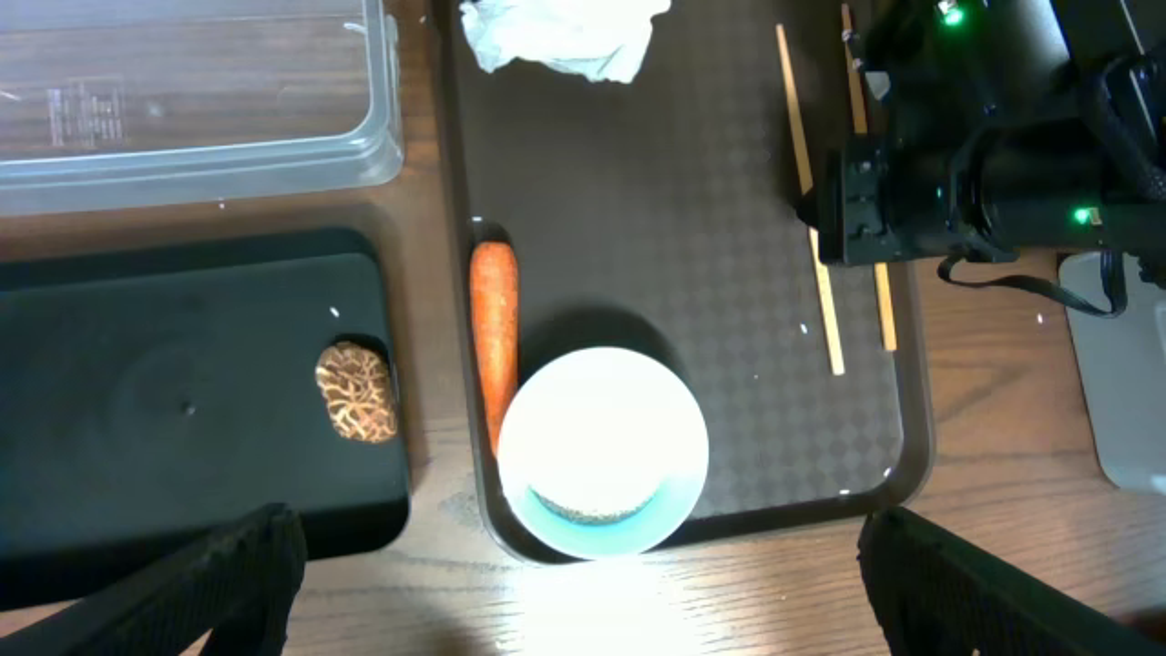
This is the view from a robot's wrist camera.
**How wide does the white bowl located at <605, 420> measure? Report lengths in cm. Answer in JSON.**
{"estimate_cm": 12.1}

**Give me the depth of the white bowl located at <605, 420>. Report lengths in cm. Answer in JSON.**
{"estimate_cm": 36.9}

